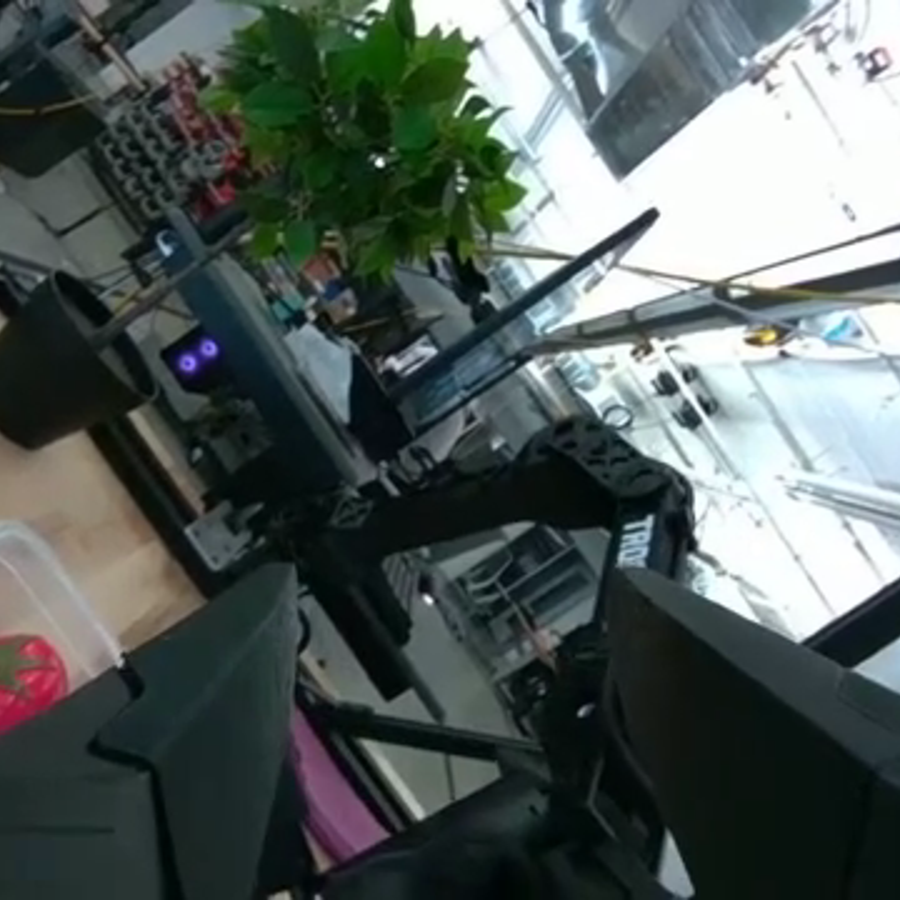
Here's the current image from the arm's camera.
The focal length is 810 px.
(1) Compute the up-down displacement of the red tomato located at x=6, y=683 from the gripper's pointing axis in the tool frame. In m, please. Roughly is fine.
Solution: 0.17 m down.
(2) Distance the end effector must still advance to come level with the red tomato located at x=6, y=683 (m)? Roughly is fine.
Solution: 0.21 m.
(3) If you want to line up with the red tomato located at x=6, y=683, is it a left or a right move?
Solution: Left.
